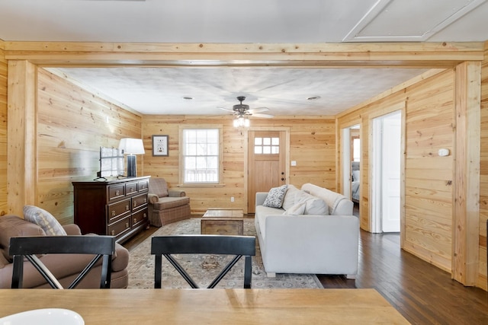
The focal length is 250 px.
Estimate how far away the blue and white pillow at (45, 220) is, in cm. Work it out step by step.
Edge pixels: (24, 206), (64, 235)
Actual size ≈ 42.2 cm
Size in the image = sqrt((64 - 24)^2 + (235 - 206)^2) = 49 px
Depth = focal length * actual size / size in the image = 250 * 42.2 / 49 = 215.3 cm
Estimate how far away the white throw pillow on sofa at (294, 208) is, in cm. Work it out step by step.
Edge pixels: (285, 211), (305, 210)
Actual size ≈ 23.5 cm
Size in the image = sqrt((305 - 285)^2 + (211 - 210)^2) = 20 px
Depth = focal length * actual size / size in the image = 250 * 23.5 / 20 = 293.8 cm
